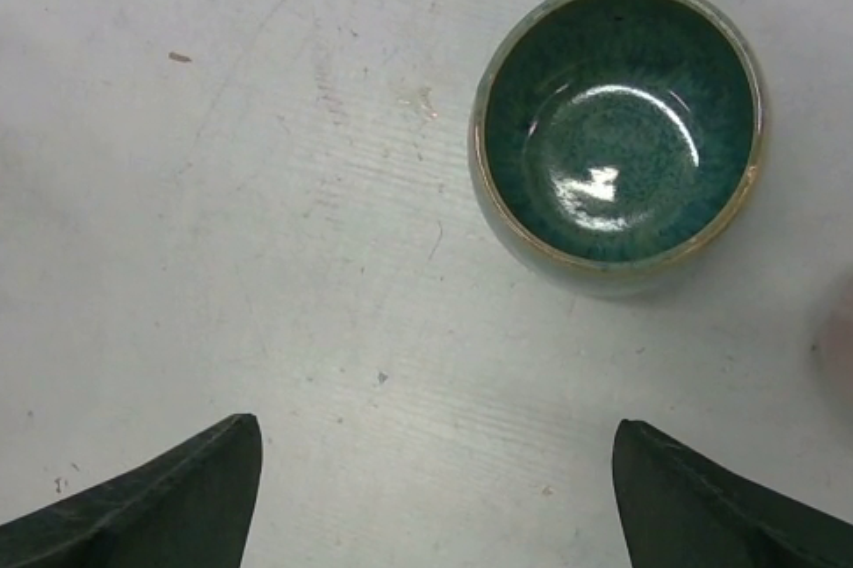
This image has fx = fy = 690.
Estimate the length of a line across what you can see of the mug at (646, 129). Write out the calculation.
True size ≈ 9.0 cm
Edges: (485, 72), (758, 170)
Size in the image = √((758 - 485)² + (170 - 72)²) = 290 px
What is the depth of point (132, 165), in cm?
34.5
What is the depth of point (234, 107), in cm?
33.0
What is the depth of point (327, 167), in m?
0.324
